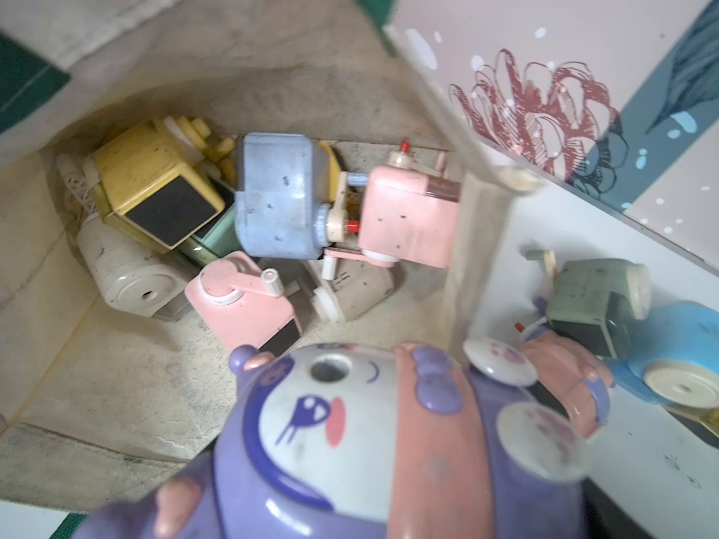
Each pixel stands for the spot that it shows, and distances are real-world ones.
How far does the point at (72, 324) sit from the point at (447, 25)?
51.4 cm
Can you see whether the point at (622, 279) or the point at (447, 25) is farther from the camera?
the point at (447, 25)
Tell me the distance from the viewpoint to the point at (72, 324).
22.9 cm
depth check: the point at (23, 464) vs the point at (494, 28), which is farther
the point at (494, 28)
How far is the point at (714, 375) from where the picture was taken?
21.3 cm
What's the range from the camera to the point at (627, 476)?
25.2 cm
